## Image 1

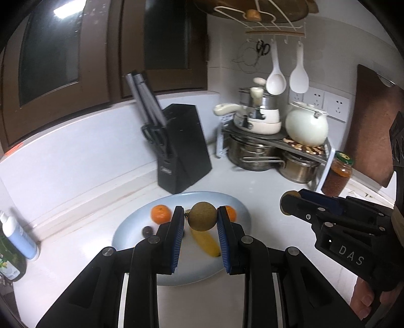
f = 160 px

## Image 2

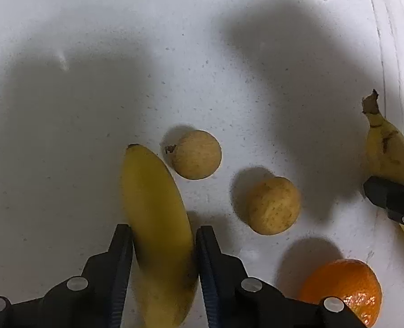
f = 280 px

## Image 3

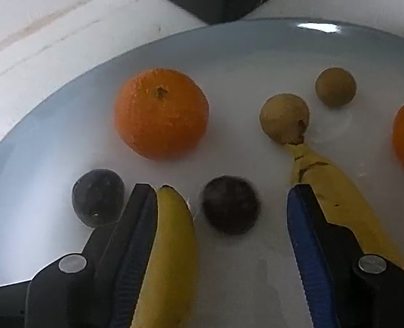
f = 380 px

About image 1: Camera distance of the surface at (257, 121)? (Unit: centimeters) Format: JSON {"value_cm": 45.4}
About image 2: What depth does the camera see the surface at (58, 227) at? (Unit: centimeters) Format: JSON {"value_cm": 12.4}
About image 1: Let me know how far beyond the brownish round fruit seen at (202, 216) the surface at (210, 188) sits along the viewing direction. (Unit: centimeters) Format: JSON {"value_cm": 34.4}
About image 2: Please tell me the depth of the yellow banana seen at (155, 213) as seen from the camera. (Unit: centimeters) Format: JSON {"value_cm": 10.7}
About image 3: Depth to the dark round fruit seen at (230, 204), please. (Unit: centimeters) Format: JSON {"value_cm": 16.5}
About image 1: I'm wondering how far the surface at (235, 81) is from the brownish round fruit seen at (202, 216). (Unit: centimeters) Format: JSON {"value_cm": 61.6}
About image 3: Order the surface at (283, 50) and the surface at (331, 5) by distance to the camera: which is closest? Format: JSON {"value": "surface at (283, 50)"}
